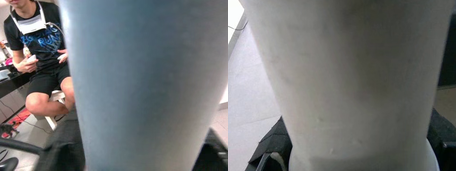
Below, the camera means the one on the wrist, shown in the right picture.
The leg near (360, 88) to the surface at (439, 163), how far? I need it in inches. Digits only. 1.7
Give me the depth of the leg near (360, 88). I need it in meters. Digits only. 0.047
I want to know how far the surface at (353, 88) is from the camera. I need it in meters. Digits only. 0.047
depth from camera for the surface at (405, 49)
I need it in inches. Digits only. 1.8
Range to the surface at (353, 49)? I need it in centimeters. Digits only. 4.3
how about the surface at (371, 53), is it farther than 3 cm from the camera yep
